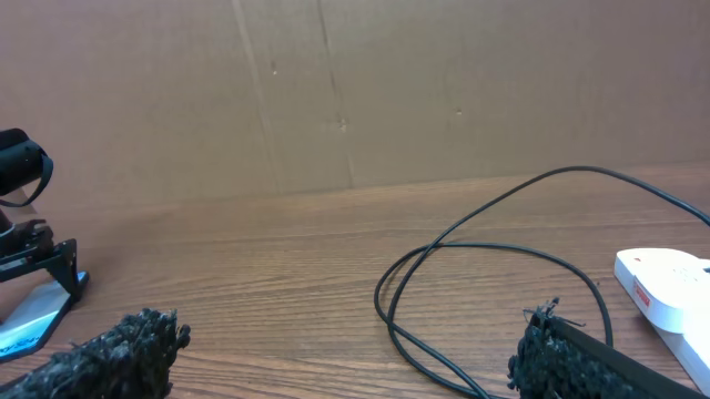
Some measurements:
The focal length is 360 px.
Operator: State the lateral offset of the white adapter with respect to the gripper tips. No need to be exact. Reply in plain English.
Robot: Relative to the jaws, the side-to-side position of the white adapter is 240 mm to the right.
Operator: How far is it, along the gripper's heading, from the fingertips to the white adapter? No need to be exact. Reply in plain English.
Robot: Ignoring sideways offset, the white adapter is ahead of the fingertips along the tool axis by 155 mm.
